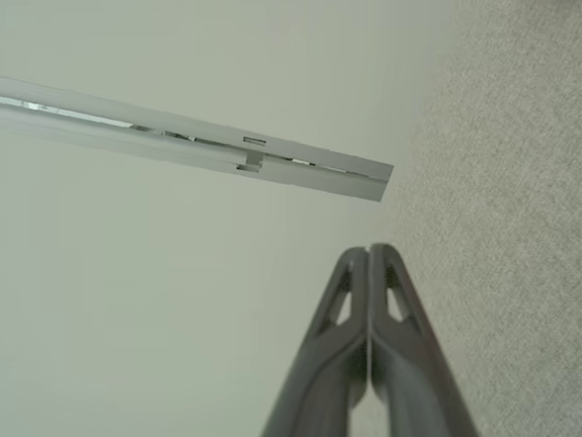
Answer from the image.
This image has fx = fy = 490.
Which is nearer to us in this shot, pixel [288, 16] or pixel [13, 183]? pixel [288, 16]
If I'm looking through this camera, how far away is pixel [398, 342]? 2.9 in
Which has the lower depth value, pixel [395, 209] or pixel [175, 120]? pixel [395, 209]
What distance separates pixel [555, 115] from the camera? 8.1 in
depth of pixel [228, 232] 34.3 in
Give an estimate of the distance between pixel [395, 209] and pixel [175, 120]. 19.0 in
